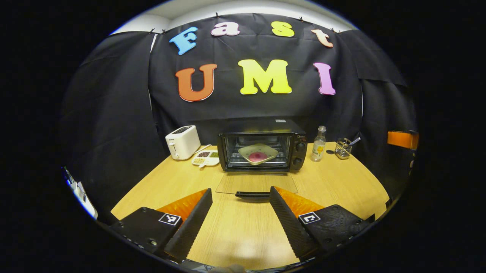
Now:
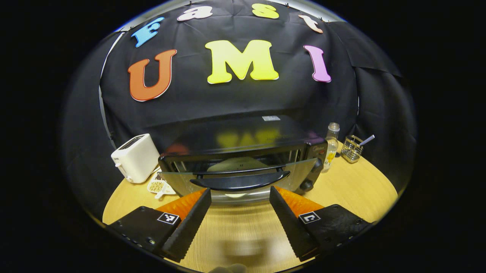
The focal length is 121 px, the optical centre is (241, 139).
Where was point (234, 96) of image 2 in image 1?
[258, 104]
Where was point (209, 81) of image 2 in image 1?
[241, 92]
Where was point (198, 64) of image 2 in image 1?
[233, 78]
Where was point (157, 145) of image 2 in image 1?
[199, 134]
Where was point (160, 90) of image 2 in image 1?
[205, 95]
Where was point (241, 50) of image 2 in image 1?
[264, 69]
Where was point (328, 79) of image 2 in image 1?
[332, 92]
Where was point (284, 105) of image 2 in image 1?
[294, 113]
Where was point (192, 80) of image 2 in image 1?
[229, 90]
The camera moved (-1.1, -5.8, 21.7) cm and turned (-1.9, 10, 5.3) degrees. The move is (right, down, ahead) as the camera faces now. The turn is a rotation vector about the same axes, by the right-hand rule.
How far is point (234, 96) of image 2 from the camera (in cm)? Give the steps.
In image 1: (258, 104)
Lens distortion: too large to triangulate
Depth by eye ~ 50.1 cm
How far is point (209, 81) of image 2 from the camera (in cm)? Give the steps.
In image 1: (241, 92)
Lens distortion: too large to triangulate
Depth by eye ~ 46.4 cm
